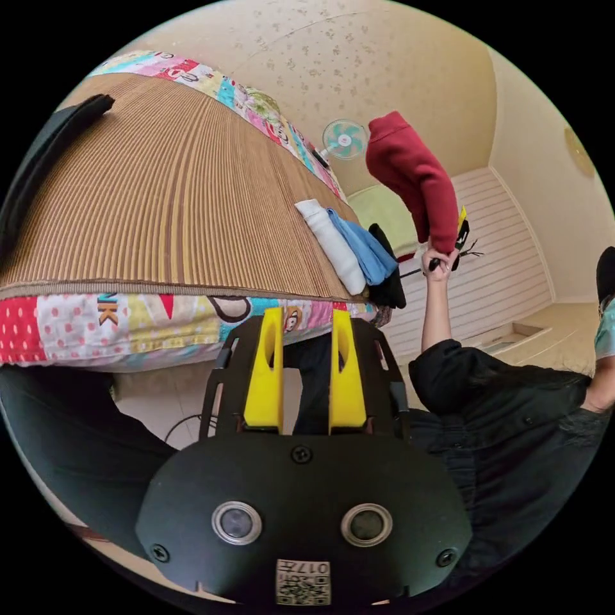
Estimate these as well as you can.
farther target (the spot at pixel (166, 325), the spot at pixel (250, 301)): The spot at pixel (250, 301)
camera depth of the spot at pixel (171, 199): 7.9 inches
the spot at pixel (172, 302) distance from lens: 7.2 inches
